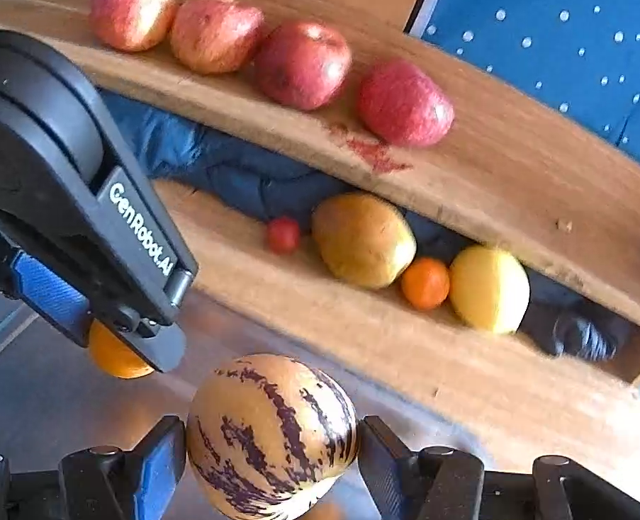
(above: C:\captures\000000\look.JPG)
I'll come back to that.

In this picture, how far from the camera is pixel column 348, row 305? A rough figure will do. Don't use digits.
thirty-four centimetres
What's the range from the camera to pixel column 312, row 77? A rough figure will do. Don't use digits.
thirty-four centimetres
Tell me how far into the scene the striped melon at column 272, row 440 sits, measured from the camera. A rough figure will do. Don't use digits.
twelve centimetres
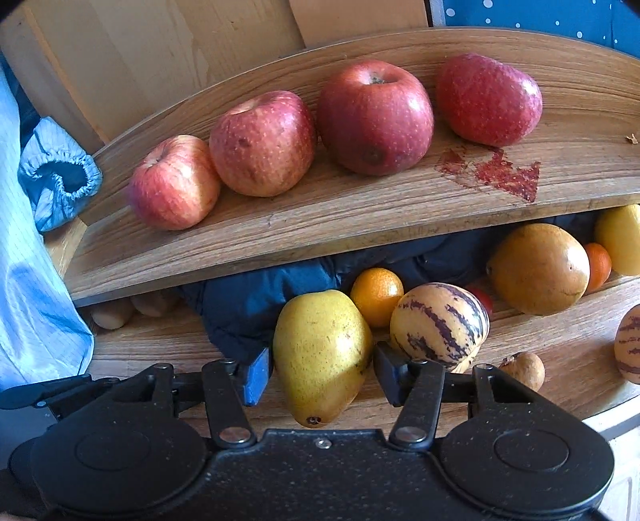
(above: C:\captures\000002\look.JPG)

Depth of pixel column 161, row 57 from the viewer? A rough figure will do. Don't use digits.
sixteen centimetres
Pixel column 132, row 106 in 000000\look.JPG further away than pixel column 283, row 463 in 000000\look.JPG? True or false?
true
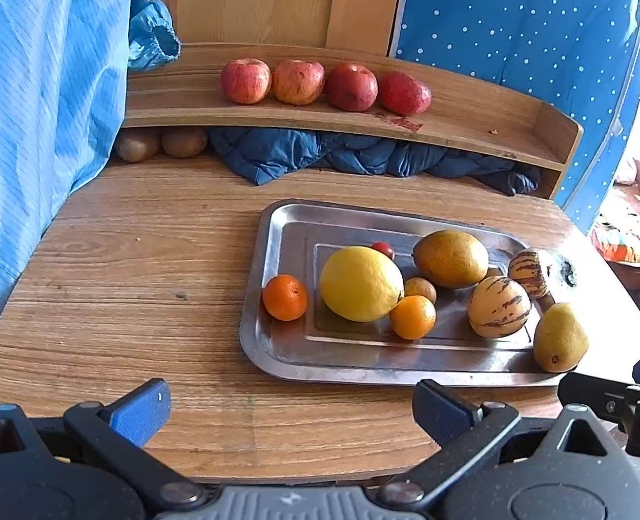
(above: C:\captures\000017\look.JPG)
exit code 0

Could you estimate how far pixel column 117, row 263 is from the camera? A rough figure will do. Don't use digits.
thirty centimetres
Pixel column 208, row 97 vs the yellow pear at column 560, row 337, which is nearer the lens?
the yellow pear at column 560, row 337
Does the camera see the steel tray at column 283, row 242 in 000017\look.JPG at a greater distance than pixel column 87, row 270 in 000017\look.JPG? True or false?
true
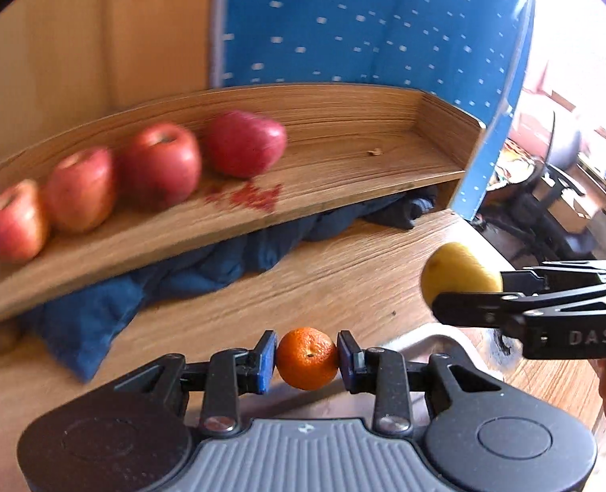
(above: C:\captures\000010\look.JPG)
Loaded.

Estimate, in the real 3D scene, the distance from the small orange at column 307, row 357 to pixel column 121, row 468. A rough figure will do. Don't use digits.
ten centimetres
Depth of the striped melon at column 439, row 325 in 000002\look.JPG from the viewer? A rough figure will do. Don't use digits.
thirteen centimetres
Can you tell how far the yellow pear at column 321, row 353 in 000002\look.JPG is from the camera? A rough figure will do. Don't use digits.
twelve centimetres
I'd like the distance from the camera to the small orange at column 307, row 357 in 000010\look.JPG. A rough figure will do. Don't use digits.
thirteen centimetres
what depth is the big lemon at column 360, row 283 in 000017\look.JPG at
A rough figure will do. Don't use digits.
twenty-seven centimetres
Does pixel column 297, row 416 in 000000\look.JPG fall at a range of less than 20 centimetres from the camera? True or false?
true
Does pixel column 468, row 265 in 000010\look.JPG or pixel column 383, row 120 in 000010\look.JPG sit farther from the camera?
pixel column 383, row 120 in 000010\look.JPG
